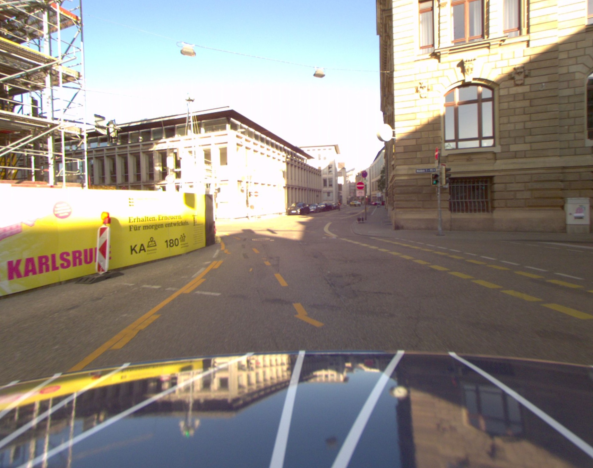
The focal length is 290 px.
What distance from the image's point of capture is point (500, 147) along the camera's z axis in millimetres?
13438

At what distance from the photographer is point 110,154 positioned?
3417cm

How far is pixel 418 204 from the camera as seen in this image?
49.6 ft

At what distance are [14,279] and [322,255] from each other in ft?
22.2

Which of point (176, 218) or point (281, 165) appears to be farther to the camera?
point (281, 165)

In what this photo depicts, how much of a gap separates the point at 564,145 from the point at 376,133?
8.38 meters

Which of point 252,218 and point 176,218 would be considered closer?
point 176,218

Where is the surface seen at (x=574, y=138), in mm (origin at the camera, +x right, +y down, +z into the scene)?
(12556, -4317, 12535)

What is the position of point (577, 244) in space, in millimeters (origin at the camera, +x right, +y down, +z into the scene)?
(10484, 383, 10746)

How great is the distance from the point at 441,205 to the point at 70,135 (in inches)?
635

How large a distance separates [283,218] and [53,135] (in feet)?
71.0

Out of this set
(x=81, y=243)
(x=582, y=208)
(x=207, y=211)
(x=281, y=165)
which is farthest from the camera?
(x=281, y=165)

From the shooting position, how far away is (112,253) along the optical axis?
716 centimetres

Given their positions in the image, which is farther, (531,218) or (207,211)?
(531,218)

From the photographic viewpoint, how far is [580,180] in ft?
41.6

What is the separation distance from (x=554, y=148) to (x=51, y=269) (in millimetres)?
18532

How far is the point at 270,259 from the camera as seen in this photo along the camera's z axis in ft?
29.3

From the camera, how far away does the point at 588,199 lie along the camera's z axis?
12298 millimetres

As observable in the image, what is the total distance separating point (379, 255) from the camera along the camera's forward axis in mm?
8639

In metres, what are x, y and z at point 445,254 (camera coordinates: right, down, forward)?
(4.43, 0.59, 8.66)

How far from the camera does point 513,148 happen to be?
13.3m

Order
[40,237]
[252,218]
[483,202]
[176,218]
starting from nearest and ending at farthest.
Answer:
[40,237] < [176,218] < [483,202] < [252,218]

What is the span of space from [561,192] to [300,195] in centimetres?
3999
